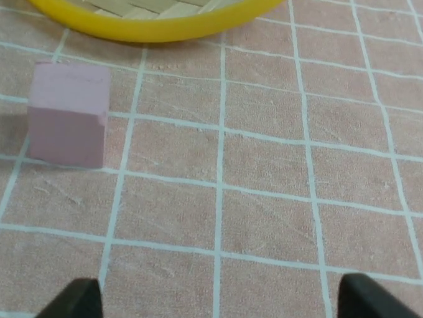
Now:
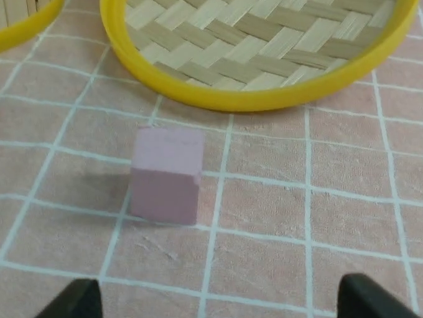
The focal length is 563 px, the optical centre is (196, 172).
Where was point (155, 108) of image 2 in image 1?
[60, 43]
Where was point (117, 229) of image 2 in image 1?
[15, 172]
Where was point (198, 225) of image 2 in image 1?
[105, 168]
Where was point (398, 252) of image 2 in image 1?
[307, 194]
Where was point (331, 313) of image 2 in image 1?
[238, 255]
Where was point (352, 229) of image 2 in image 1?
[263, 171]
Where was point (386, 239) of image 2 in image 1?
[296, 180]
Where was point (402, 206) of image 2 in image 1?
[313, 148]
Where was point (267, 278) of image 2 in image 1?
[175, 221]
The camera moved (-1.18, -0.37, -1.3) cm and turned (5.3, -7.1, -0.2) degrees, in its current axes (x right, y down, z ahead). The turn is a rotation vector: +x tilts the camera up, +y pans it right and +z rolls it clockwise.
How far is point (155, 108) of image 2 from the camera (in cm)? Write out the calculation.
In image 1: (60, 43)
Lens distortion: small
Without the rotation = (60, 43) rotated by (-5.3, 7.1, 0.2) degrees = (134, 99)
Shift in x = 134 - 155 = -21 px
Pixels from centre = 134 - 196 = -62 px
Depth = (focal length * move right - pixels from centre * move ahead) / shift = (563 * (-1.18) - (-62) * (-1.3)) / (-21) = (-664.34 - 80.6) / (-21) = -744.94 / (-21) = 35.5 cm
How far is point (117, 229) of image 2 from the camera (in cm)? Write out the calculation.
In image 1: (15, 172)
Lens distortion: small
Without the rotation = (15, 172) rotated by (-5.3, 7.1, 0.2) degrees = (89, 223)
Shift in x = 89 - 117 = -28 px
Pixels from centre = 89 - 196 = -107 px
Depth = (focal length * move right - pixels from centre * move ahead) / shift = (563 * (-1.18) - (-107) * (-1.3)) / (-28) = (-664.34 - 139.1) / (-28) = -803.44 / (-28) = 28.7 cm
